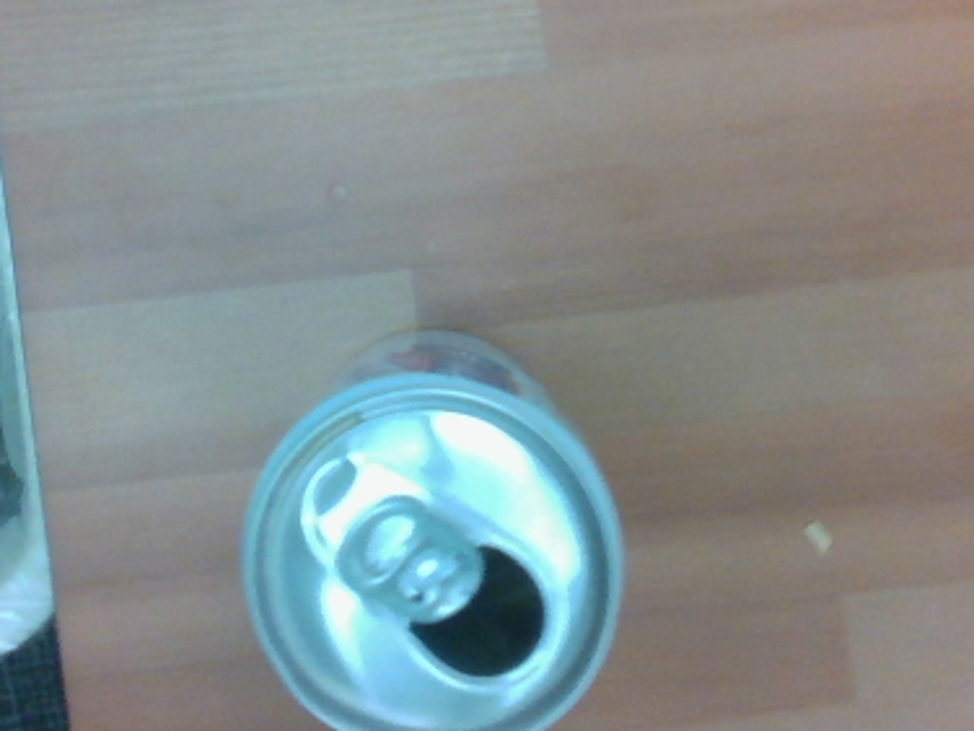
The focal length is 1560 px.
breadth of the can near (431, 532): 6 cm
